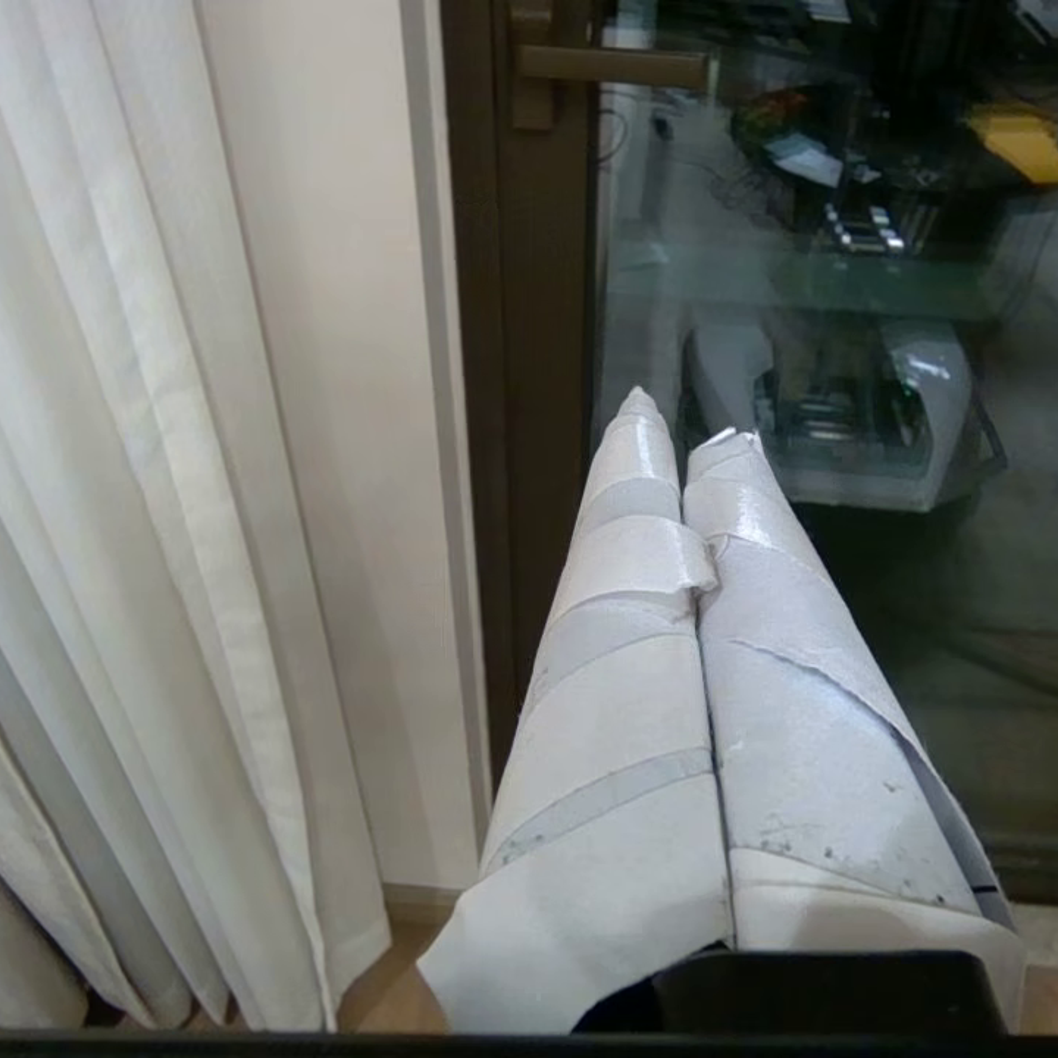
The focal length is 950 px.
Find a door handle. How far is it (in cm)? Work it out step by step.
Position in the image: (545, 60)
Edge pixels: (513, 65), (707, 65)
Apparent size = 707 - 513 = 194 px
Actual size ≈ 11.8 cm
Distance from the camera = focal length · actual size / apparent size = 950 · 11.8 / 194 = 57.8 cm
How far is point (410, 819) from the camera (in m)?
1.07
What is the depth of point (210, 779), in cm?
75.4
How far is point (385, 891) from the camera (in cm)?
118.2
